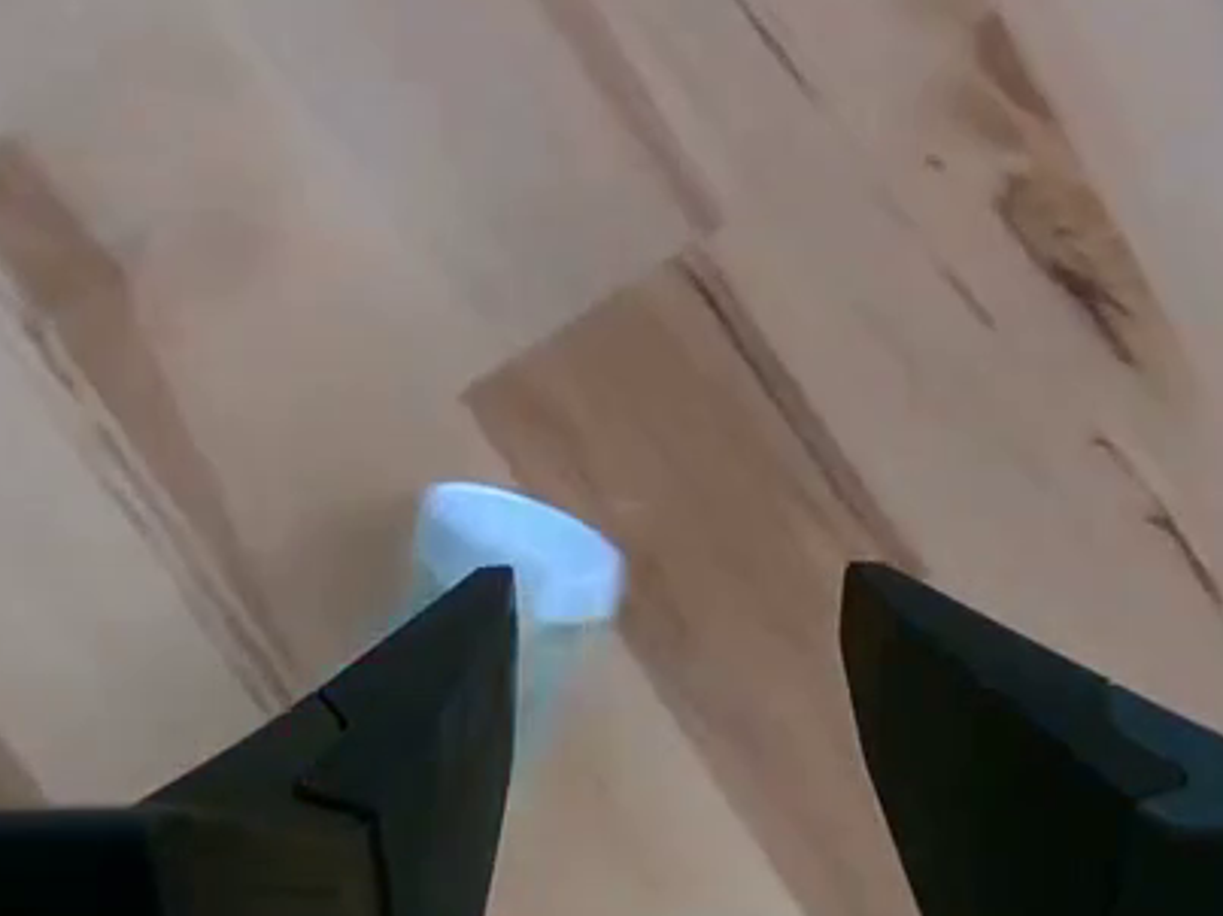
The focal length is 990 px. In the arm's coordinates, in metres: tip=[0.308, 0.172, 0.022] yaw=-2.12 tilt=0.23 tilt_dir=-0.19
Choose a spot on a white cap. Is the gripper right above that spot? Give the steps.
White cap: pixel (484, 526)
Spot straight below the gripper: (695, 528)
Error right in the image ≈ -0.029 m
Error up in the image ≈ 0.002 m
Image right, in the arm's axes = (cos(yaw), sin(yaw)) = (cos(-2.12), sin(-2.12)) = (-0.522, -0.853)
Image up, in the arm's axes = (-sin(yaw), cos(yaw)) = (0.853, -0.522)
Move = error right * image right + error up * image up = -0.029 * (-0.522, -0.853) + 0.002 * (0.853, -0.522) = (0.017, 0.024) m
Target = tip + move = (0.308, 0.172) + (0.017, 0.024) = (0.325, 0.196) m
Length of the move = sqrt(0.017^2 + 0.024^2) = 0.029 m
Lined up (within 0.02 m)? 0.029 >= 0.02, so no
